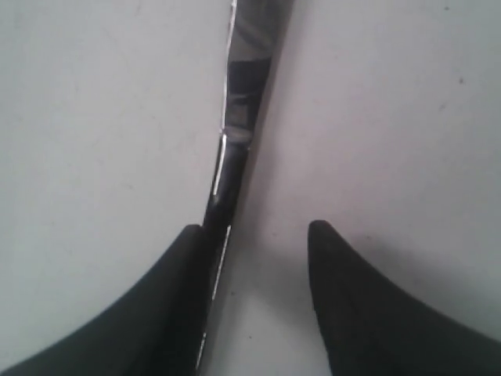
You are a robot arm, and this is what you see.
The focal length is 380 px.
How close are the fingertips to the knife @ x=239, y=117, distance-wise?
Roughly 0.051 metres.
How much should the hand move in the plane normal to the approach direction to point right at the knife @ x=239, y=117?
Left 0.003 metres, up 0.045 metres.
